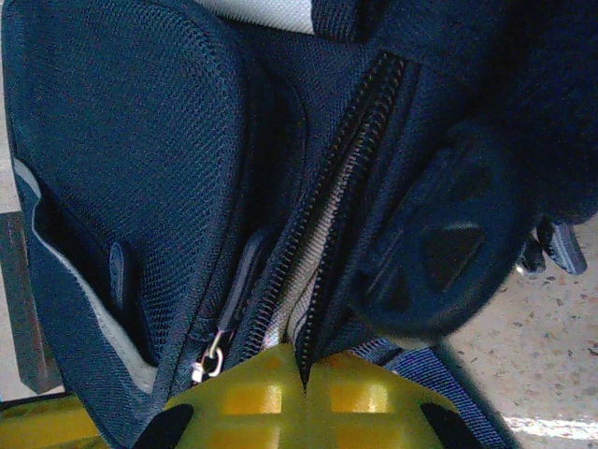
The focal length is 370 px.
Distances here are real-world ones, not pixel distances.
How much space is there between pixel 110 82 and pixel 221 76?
57 mm

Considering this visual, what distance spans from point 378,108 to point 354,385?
2.14 inches

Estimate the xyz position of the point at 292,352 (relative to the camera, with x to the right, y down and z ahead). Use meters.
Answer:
(-0.002, 0.029, 0.084)

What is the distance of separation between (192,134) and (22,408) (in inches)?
7.18

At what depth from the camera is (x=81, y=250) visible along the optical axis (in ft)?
0.48

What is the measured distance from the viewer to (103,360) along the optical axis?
0.14 metres

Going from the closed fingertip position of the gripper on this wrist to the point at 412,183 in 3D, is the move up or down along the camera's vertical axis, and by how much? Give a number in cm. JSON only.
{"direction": "up", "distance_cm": 4.4}

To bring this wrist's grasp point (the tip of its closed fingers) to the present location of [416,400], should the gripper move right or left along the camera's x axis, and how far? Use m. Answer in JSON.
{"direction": "right", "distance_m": 0.019}

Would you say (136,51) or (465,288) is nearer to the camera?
(465,288)

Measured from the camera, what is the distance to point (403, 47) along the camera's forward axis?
70 millimetres

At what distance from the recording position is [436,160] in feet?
0.24

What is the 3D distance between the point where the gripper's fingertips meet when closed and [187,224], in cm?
5.3

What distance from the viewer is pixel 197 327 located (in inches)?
4.24

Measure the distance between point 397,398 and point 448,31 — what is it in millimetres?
68

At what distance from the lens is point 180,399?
0.07 m

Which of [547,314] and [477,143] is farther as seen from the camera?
[547,314]

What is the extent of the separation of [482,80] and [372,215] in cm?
3.3

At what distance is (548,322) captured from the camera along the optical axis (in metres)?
0.12

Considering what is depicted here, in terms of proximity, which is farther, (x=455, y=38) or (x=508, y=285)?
(x=508, y=285)

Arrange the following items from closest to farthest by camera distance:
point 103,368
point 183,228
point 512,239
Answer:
point 512,239 → point 183,228 → point 103,368

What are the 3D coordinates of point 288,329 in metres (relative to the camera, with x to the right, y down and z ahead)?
(-0.003, 0.025, 0.089)

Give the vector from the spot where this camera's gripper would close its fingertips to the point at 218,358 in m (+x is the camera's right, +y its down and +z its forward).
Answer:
(-0.025, 0.003, 0.013)

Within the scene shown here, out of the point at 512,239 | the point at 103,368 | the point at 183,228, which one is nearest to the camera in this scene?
the point at 512,239

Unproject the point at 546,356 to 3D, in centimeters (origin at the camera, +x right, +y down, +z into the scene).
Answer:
(8.3, 4.3, 12.2)

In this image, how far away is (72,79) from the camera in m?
0.14

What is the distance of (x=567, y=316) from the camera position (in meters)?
0.12

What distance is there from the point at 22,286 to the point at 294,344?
0.42 meters
